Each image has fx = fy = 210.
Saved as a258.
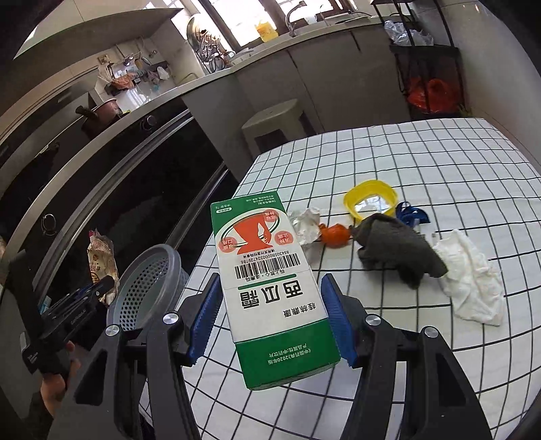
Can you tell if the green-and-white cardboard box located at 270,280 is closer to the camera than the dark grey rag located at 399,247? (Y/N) Y
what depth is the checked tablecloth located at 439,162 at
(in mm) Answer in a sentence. From where the picture was taken, the checked tablecloth located at 439,162 is about 254 millimeters away.
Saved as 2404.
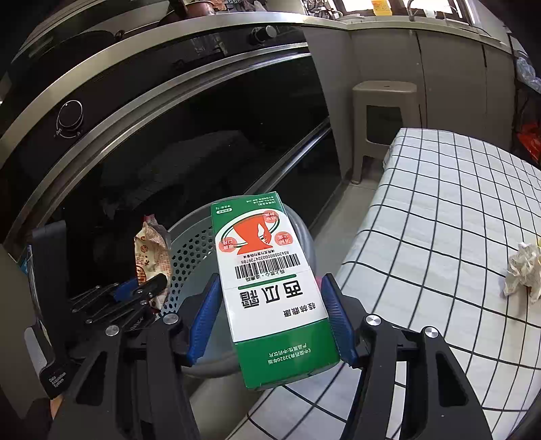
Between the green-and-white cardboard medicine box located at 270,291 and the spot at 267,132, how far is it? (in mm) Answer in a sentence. The real-world distance between the spot at 267,132 and the green-and-white cardboard medicine box located at 270,291 is approximately 447 millimeters.
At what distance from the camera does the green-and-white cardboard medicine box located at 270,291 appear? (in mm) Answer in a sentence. The green-and-white cardboard medicine box located at 270,291 lies at roughly 104 millimeters from the camera.
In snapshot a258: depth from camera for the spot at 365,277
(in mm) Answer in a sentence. From the look of it, the spot at 365,277 is 209 millimeters from the camera.
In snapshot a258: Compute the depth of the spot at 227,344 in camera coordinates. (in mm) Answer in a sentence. The spot at 227,344 appears at a camera distance of 226 millimeters.
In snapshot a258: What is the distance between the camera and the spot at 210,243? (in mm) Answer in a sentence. The spot at 210,243 appears at a camera distance of 388 millimeters.
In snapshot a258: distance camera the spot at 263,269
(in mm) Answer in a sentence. From where the picture was taken, the spot at 263,269 is about 112 millimeters away.
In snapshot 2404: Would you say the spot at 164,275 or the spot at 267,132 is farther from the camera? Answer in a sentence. Depth comparison of the spot at 164,275 and the spot at 267,132: the farther is the spot at 267,132.
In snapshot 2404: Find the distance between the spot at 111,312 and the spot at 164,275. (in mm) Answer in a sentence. In the real scene, the spot at 111,312 and the spot at 164,275 are separated by 89 millimeters, point to point.
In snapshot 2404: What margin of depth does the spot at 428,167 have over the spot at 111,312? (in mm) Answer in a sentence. The spot at 428,167 sits deeper in the scene than the spot at 111,312, by 141 millimeters.
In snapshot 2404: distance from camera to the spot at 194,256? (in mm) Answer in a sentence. The distance between the lens and the spot at 194,256 is 364 millimeters.
